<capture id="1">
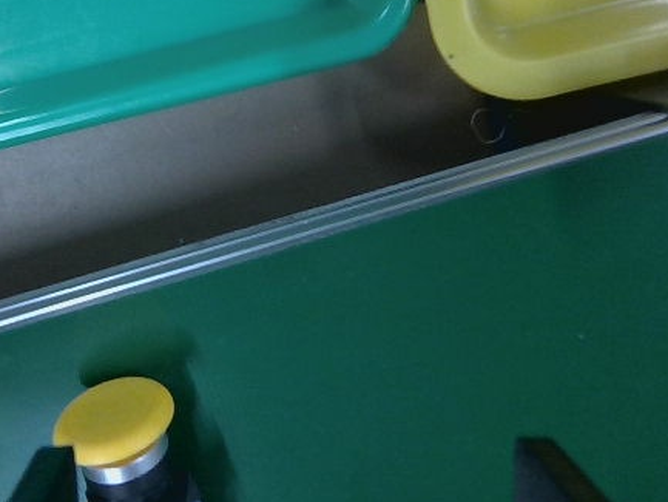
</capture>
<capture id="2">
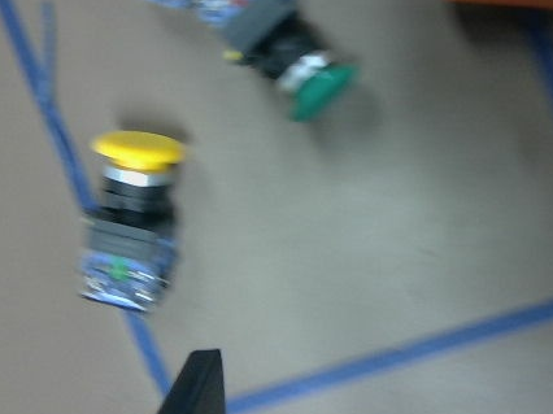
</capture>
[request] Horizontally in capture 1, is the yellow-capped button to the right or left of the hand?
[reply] left
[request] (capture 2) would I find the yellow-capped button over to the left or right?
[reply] left
